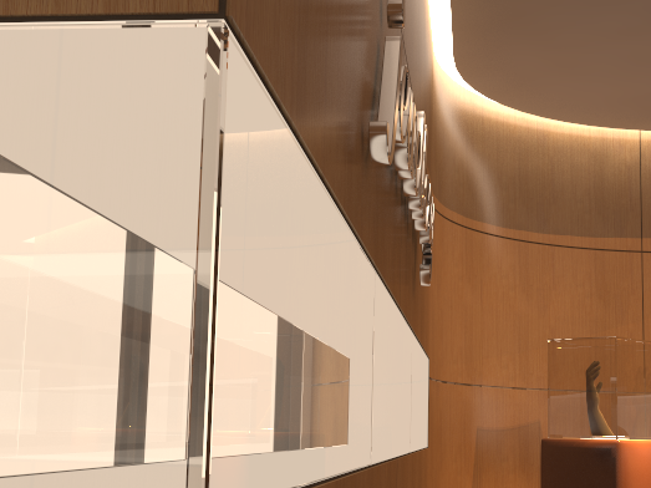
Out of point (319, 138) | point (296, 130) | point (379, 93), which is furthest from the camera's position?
point (379, 93)

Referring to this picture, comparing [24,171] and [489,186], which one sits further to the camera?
[489,186]

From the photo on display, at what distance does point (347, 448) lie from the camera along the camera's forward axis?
5.98ft

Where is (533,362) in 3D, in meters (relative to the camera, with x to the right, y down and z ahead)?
(1.17, 0.67, 6.14)

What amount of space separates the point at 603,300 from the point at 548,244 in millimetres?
474

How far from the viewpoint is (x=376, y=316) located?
2.34 meters

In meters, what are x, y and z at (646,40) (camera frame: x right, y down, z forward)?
(1.47, -0.93, 5.02)

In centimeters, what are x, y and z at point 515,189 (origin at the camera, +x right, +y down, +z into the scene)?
(108, -31, 623)

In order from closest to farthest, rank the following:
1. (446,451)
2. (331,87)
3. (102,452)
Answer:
1. (102,452)
2. (331,87)
3. (446,451)

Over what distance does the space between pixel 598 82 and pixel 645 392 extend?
160 cm

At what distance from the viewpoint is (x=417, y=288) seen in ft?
13.0

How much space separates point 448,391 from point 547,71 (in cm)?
168

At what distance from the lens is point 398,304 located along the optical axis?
2971mm

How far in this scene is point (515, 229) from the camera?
20.3ft

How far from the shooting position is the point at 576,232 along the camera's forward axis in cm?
641

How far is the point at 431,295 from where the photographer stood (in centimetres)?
521

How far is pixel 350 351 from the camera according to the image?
6.07 feet

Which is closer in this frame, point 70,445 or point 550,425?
point 70,445

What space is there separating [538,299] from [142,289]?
18.1ft

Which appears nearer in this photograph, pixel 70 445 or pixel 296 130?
pixel 70 445

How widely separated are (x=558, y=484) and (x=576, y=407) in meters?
0.39

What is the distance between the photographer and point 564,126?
6484 millimetres

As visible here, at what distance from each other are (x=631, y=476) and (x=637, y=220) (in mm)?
1814
